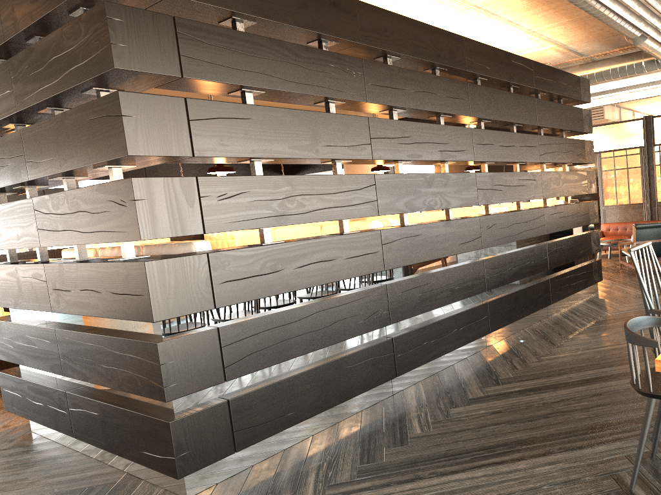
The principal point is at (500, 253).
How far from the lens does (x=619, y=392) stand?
355 centimetres

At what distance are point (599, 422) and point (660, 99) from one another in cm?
961

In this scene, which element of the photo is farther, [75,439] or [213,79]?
[75,439]

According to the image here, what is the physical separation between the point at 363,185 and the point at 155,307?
1.47 meters

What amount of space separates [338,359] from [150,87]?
1.83 metres

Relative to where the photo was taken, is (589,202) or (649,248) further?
(589,202)

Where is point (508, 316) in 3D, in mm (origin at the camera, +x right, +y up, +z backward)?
(80, -605, -5128)

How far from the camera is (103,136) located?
252cm

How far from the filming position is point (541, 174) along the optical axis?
226 inches

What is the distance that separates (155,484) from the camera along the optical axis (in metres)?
2.83

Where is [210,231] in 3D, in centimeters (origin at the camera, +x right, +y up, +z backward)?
(-148, 11, -273)

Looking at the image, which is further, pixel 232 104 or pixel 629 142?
pixel 629 142

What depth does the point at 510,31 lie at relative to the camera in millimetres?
5749

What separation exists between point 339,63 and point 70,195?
165 centimetres

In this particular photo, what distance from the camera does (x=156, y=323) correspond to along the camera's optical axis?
2.59 metres

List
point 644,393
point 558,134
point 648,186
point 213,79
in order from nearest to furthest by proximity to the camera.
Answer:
point 644,393, point 213,79, point 558,134, point 648,186

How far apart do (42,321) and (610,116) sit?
988 cm

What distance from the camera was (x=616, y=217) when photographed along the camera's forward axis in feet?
41.9

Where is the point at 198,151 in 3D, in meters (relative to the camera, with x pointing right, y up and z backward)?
(-1.51, 0.51, -2.68)

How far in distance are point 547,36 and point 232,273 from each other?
4531 millimetres

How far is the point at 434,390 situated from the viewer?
389 centimetres

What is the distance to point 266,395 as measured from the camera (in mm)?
2973

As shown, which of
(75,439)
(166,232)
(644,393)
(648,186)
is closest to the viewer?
(644,393)
